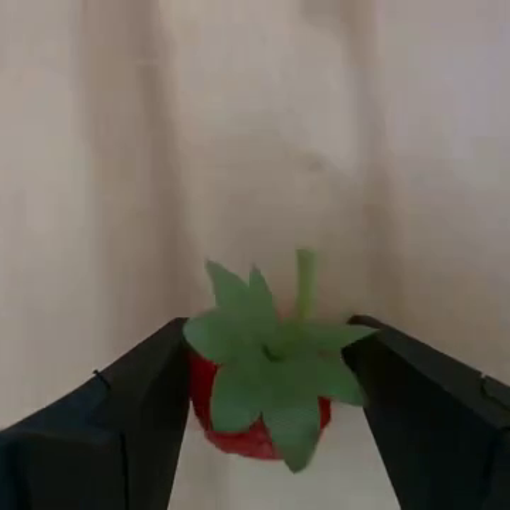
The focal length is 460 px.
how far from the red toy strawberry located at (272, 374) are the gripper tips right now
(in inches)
0.5 in.
